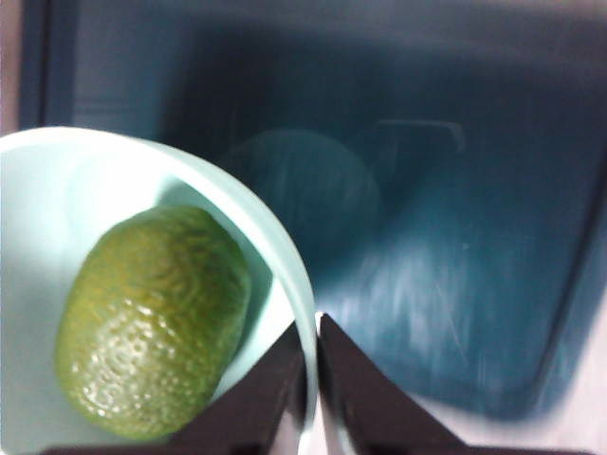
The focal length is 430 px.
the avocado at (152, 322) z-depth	113 millimetres.
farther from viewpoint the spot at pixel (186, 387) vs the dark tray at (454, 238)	The dark tray at (454, 238).
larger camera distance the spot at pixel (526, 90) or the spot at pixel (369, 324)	The spot at pixel (369, 324).
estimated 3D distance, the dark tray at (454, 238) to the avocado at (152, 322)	120 millimetres.
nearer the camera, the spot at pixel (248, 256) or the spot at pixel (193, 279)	The spot at pixel (193, 279).
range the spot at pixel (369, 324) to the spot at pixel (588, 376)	92 millimetres.
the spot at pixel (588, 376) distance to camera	177 millimetres.
